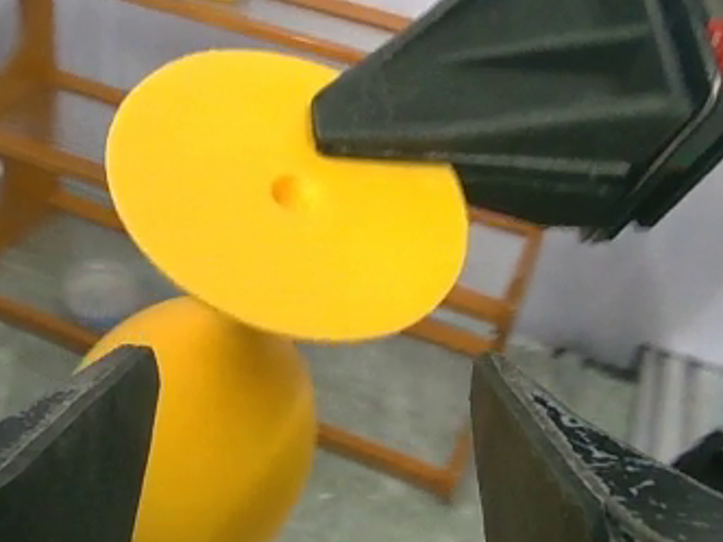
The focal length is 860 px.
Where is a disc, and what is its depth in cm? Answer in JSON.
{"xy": [308, 244], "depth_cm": 16.4}
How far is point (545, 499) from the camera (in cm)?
10.2
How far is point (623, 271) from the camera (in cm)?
80.7
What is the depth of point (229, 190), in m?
0.17
